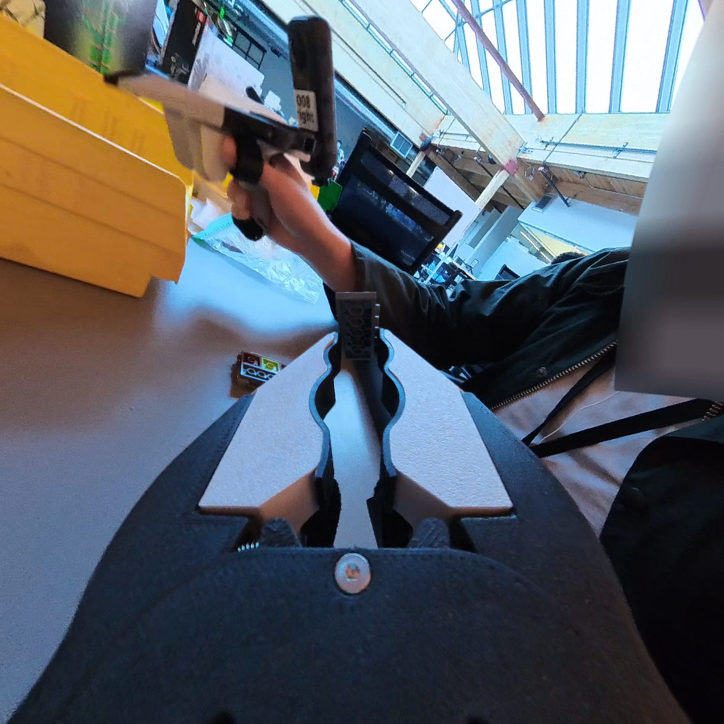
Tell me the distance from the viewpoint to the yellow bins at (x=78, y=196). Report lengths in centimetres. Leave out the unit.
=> 18.2
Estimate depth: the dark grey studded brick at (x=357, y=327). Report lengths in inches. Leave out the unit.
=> 5.2
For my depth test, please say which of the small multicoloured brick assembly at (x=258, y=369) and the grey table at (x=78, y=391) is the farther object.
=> small multicoloured brick assembly
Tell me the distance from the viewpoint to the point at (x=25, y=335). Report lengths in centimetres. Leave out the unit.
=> 16.7
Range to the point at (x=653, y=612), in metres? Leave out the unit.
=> 0.233
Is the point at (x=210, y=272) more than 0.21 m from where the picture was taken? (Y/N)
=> Y.
